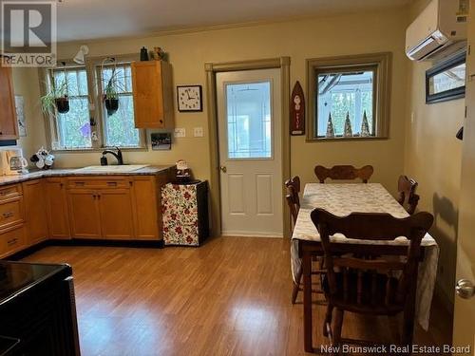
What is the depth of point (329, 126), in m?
4.059
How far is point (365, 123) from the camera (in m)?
3.979
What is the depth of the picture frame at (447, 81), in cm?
251.7
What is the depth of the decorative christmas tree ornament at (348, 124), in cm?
399.4
